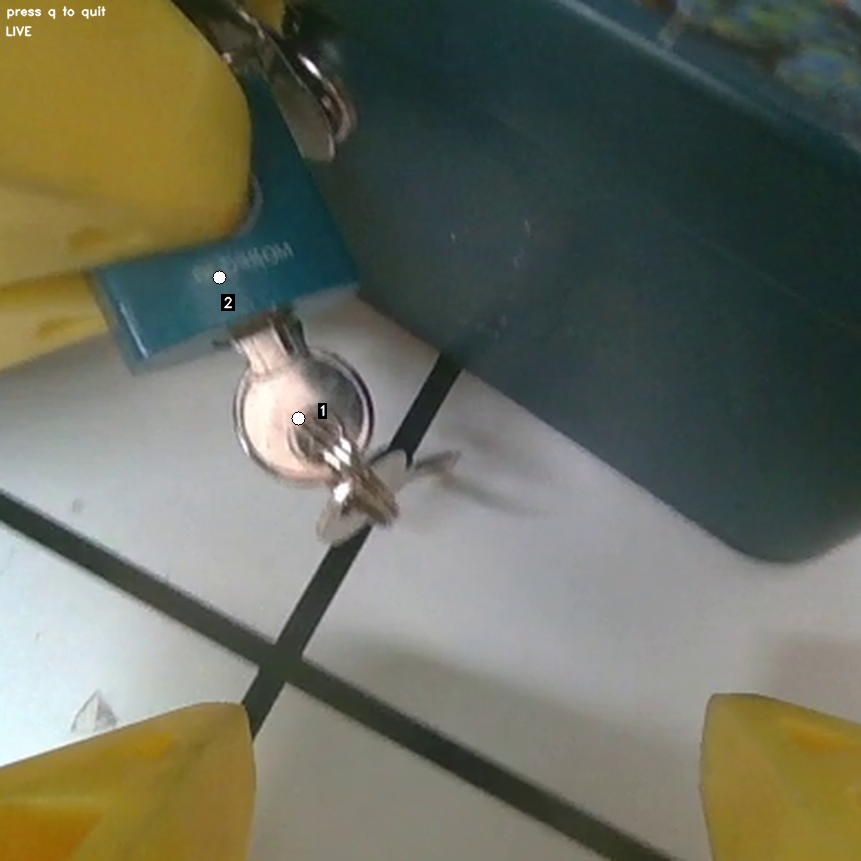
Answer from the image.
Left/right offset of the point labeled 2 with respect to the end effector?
2.4cm left
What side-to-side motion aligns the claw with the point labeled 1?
1.7cm left
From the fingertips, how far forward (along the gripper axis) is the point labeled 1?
approximately 0.6cm
